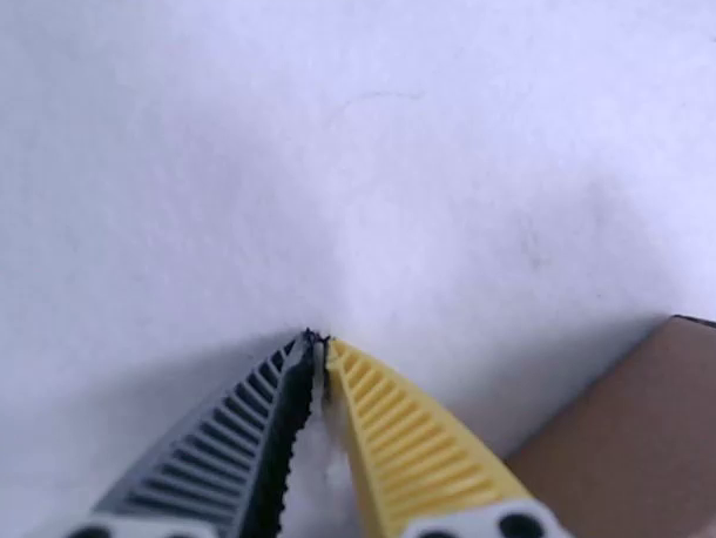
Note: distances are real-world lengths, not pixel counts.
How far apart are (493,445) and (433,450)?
6.7 centimetres

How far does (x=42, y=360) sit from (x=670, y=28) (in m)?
0.186

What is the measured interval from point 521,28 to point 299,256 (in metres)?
0.082

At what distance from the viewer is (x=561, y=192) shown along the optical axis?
0.146m

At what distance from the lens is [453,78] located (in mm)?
137

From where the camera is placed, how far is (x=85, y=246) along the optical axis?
13.1cm

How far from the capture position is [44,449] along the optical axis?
0.453ft

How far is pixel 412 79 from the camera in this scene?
5.35 inches

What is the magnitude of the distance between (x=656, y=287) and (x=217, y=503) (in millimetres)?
132

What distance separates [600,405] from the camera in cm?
14.6

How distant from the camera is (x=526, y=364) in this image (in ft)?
0.498

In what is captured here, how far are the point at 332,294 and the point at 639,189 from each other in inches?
3.54

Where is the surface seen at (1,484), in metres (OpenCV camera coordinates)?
(-0.093, 0.056, 0.138)

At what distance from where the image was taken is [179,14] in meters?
0.126

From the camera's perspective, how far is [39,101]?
125 millimetres

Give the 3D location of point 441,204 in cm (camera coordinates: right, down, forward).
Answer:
(2.2, -1.7, 14.2)

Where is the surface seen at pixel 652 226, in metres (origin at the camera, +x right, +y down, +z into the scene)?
(0.083, -0.012, 0.151)
